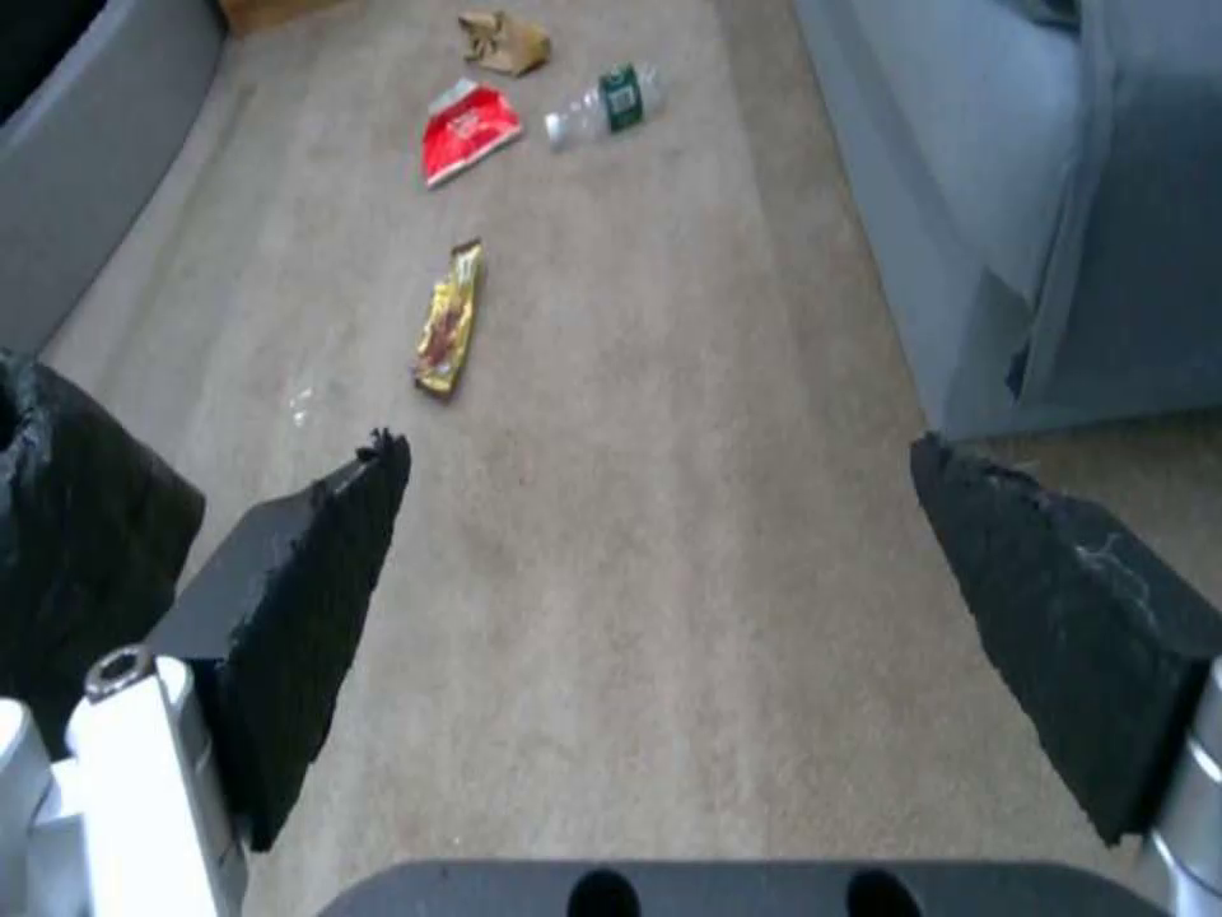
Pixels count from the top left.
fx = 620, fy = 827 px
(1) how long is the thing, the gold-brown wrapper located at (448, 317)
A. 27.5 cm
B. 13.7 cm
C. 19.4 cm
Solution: C
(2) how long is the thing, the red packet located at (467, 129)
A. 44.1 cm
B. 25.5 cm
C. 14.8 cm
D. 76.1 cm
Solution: C
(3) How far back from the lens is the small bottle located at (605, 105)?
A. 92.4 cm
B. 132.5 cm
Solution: A
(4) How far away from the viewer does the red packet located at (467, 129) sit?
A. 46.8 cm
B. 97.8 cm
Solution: B
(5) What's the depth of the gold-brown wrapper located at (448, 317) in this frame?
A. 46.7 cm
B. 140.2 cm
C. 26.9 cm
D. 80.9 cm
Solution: D
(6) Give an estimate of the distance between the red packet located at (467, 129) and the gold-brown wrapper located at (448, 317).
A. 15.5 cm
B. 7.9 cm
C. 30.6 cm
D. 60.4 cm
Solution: C
